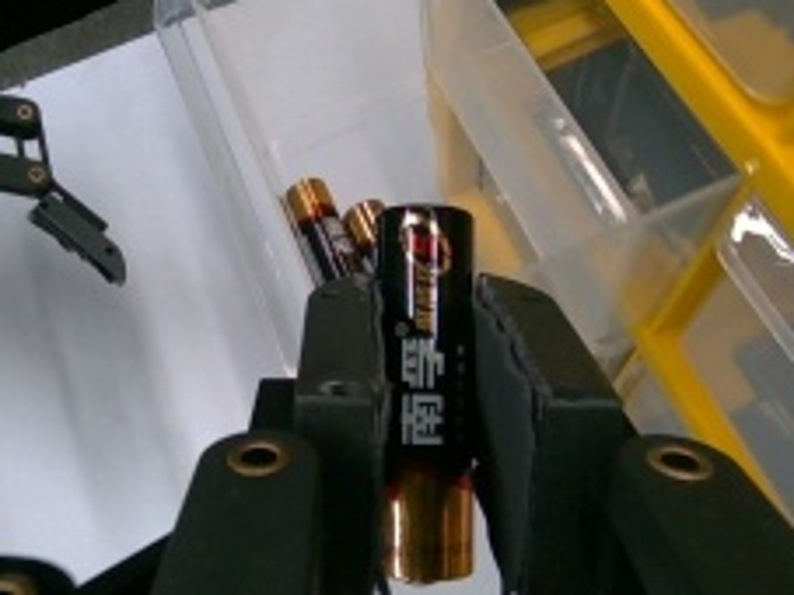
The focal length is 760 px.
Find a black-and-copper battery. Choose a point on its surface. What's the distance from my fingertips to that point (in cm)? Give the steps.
Where the fingertips would meet: at (408, 338), depth ≈ 11.2 cm
Black-and-copper battery: at (424, 232), depth ≈ 10.6 cm
Forward = object depth − fingertip depth = 10.6 − 11.2 = -0.6 cm
Right of the fingertips ≈ 0.2 cm
Down from the fingertips ≈ -1.5 cm
Total distance = √(forward² + right² + down²) = √((-0.6)² + 0.2² + (-1.5)²) = 1.6 cm
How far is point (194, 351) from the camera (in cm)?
37.0
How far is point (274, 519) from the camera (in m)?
0.062
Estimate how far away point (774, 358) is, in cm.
17.7
